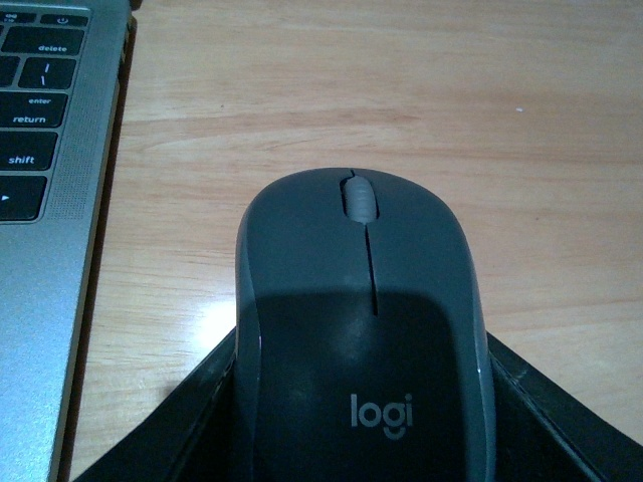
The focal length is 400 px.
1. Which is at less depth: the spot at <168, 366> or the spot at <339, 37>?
The nearer to the camera, of the spot at <168, 366> and the spot at <339, 37>, is the spot at <168, 366>.
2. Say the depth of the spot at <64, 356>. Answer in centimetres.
The camera is separated from the spot at <64, 356> by 10 centimeters.
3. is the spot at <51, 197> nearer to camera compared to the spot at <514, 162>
yes
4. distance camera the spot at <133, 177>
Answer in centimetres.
The photo places the spot at <133, 177> at a depth of 14 centimeters.
